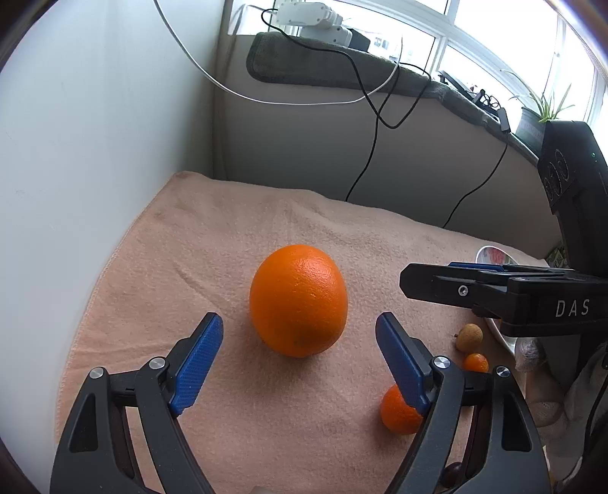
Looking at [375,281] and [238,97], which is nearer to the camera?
[375,281]

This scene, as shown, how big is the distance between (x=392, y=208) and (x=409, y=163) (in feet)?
0.34

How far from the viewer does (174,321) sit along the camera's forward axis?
15.0cm

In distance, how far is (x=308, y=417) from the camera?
0.12 metres

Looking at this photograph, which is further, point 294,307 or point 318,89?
point 318,89

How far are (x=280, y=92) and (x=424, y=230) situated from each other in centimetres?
29.7

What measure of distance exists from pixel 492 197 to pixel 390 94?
1.137 ft

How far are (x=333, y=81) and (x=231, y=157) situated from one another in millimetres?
225

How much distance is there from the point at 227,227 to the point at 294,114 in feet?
0.77

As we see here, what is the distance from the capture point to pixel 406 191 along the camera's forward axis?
0.41 m

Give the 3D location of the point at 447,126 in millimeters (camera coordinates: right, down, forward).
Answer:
(261, -221, 304)

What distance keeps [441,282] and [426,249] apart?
18.4 centimetres

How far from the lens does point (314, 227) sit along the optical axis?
23.9 centimetres

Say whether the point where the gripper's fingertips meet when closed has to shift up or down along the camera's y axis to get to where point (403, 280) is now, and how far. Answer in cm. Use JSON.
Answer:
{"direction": "up", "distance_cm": 2.0}

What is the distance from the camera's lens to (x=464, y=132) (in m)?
0.30

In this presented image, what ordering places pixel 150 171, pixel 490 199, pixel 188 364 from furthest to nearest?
pixel 490 199 > pixel 150 171 > pixel 188 364

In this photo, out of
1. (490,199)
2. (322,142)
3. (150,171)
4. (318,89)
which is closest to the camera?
(150,171)

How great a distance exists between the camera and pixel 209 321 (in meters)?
0.10

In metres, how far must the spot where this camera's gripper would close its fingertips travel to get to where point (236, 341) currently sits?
0.06

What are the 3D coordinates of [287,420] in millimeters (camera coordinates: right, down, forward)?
(-7, 108, 120)

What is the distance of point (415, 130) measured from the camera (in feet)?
1.05

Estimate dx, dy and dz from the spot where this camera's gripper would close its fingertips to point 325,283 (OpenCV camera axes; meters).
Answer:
(0.015, -0.017, 0.003)

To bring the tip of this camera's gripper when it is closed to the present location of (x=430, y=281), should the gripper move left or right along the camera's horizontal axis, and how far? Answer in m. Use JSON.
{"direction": "right", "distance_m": 0.065}

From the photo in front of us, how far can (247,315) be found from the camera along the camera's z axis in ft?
0.55

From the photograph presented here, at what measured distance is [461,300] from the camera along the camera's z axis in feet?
0.28

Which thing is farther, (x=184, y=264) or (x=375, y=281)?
(x=375, y=281)

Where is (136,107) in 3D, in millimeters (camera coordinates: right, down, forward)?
(-146, -129, 140)
